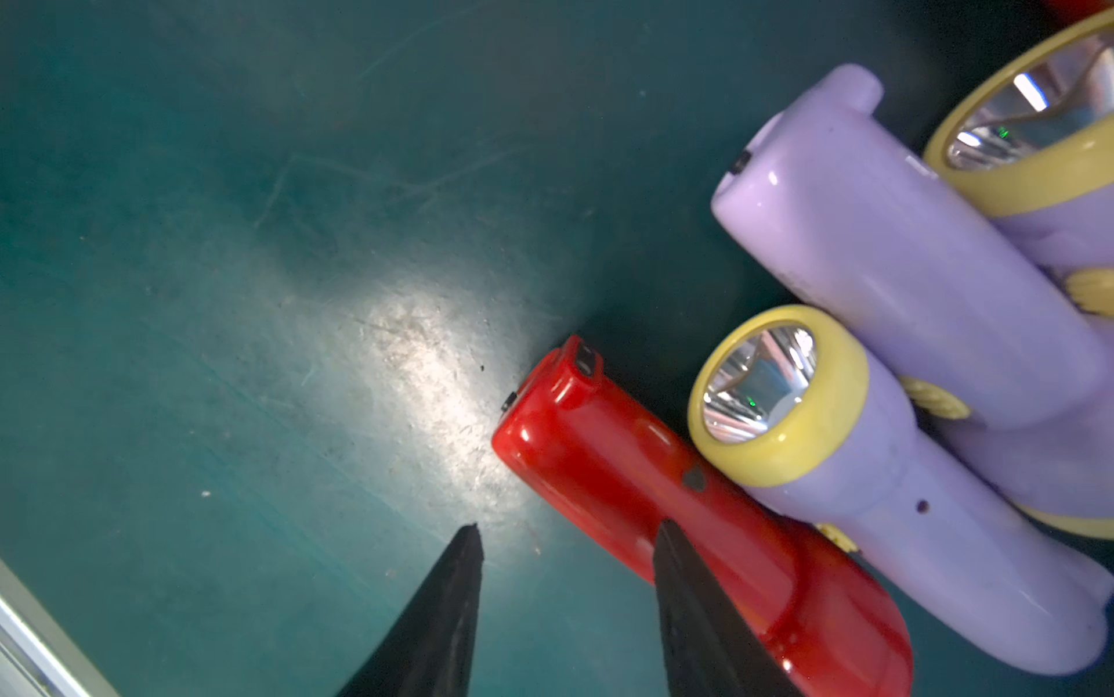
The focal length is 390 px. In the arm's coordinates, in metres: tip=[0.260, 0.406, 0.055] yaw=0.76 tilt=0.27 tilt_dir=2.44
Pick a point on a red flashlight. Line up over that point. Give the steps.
Red flashlight: at (632, 484)
Going straight down, the gripper lands at: (561, 464)
Gap right in the image: about 0.019 m
Gap up in the image: about 0.015 m, after correcting for the viewing angle (in raw pixels, the point is below the landing spot)
Image right, in the arm's axes = (cos(yaw), sin(yaw)) = (cos(0.76), sin(0.76)) = (0.725, 0.689)
Image up, in the arm's axes = (-sin(yaw), cos(yaw)) = (-0.689, 0.725)
Move = gap right * image right + gap up * image up = 0.019 * (0.725, 0.689) + 0.015 * (-0.689, 0.725) = (0.003, 0.024) m
New position = tip + move = (0.260, 0.406) + (0.003, 0.024) = (0.263, 0.430) m
Length of the move = sqrt(0.003^2 + 0.024^2) = 0.024 m
Lined up to begin with (within 0.02 m)? 0.024 >= 0.02, so no
